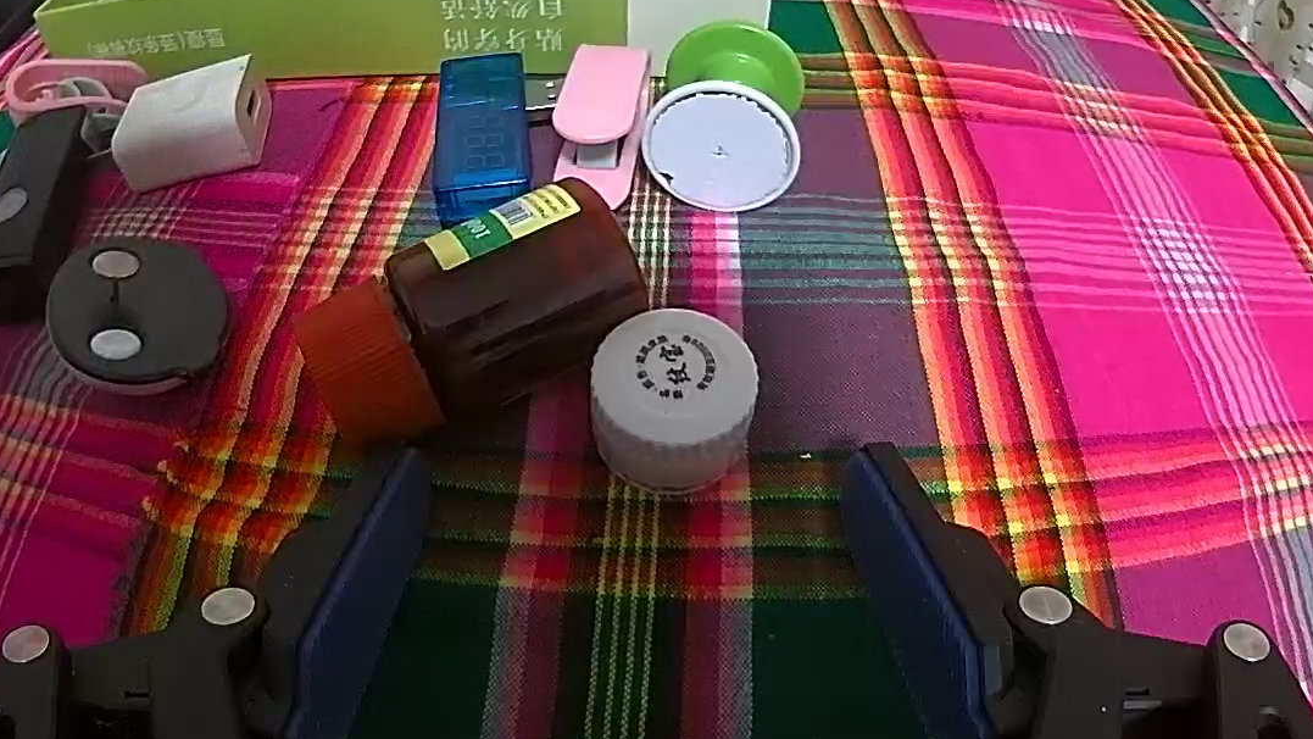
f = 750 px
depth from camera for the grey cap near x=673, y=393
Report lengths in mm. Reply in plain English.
The z-distance from the camera to the grey cap near x=673, y=393 is 115mm.
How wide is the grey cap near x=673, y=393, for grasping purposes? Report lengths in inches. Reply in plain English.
The width across the grey cap near x=673, y=393 works out to 1.0in.
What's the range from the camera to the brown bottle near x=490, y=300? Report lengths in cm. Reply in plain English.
The brown bottle near x=490, y=300 appears at a camera distance of 11.5cm.
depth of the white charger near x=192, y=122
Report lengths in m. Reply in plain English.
The distance between the lens and the white charger near x=192, y=122 is 0.166m.
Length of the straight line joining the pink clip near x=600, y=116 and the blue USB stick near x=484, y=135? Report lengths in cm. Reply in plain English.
Measured point to point, the pink clip near x=600, y=116 and the blue USB stick near x=484, y=135 are 2.8cm apart.
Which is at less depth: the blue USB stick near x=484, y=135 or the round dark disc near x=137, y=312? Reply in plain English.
Of the round dark disc near x=137, y=312 and the blue USB stick near x=484, y=135, the one nearer the lens is the round dark disc.
